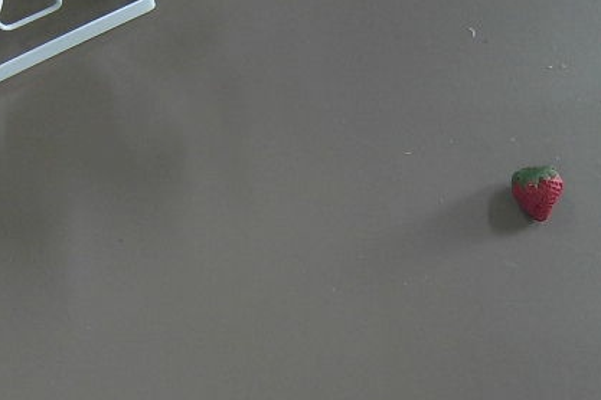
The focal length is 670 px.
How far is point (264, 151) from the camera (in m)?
0.452
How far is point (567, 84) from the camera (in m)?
0.477
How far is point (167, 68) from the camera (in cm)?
45.9
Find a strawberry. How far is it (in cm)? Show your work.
Position in the image: (536, 193)
Edge pixels: (537, 166), (537, 222)
Apparent size = 222 - 166 = 56 px
True size: about 3.7 cm
Distance = focal length * true size / apparent size = 670 * 3.7 / 56 = 44.3 cm
